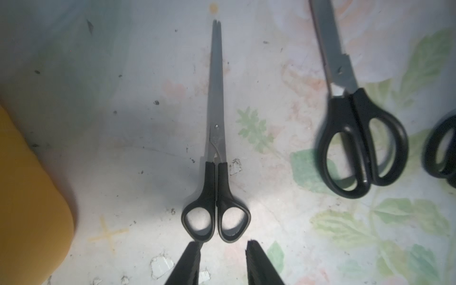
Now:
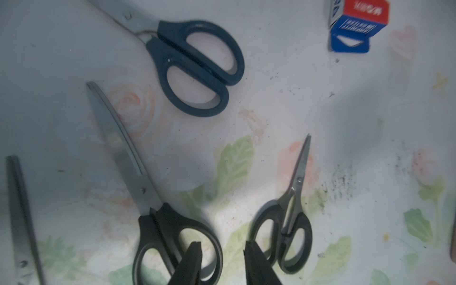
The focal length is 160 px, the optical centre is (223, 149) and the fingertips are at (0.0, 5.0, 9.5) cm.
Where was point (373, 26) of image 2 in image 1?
out of view
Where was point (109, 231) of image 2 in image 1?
[297, 112]
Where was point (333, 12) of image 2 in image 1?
out of view
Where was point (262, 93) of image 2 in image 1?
out of view
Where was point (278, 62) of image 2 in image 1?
out of view
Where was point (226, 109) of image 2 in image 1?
out of view
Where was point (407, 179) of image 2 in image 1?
out of view
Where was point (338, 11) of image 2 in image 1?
out of view
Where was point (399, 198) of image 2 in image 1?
out of view
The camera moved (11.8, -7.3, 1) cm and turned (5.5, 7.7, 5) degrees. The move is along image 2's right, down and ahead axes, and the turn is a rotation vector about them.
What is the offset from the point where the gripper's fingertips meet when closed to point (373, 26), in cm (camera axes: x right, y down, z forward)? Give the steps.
Match in image 1: out of view, so can't triangulate
Estimated depth: about 13.6 cm
Right of the camera: about 12.7 cm
Down from the camera: about -9.8 cm
From the fingertips = (right, down, depth) - fingertips = (12.7, -9.8, 13.6) - (0.0, 5.0, 9.5) = (12.7, -14.8, 4.1) cm
Would closing now pinch that exact spot? no
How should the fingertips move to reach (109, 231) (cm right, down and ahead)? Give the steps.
Match in image 1: (297, 112)
Lens distortion: small
Corrected for the turn = (297, 112) rotated by (-5.5, -7.7, -5) degrees = (269, 124)
Shift in x = 269 - 109 = 160 px
Pixels from centre = 269 - 223 = 46 px
Depth = (focal length * move right - pixels from centre * move ahead) / shift = (160 * 11.8 - 46 * 1) / 160 = (1888 - 46) / 160 = 1842 / 160 = 11.5 cm
Right of the camera: about -8.2 cm
Down from the camera: about 5.5 cm
From the fingertips = (right, down, depth) - fingertips = (-8.2, 5.5, 11.5) - (0.0, 5.0, 9.5) = (-8.2, 0.5, 2.0) cm
Would closing now pinch that exact spot? no
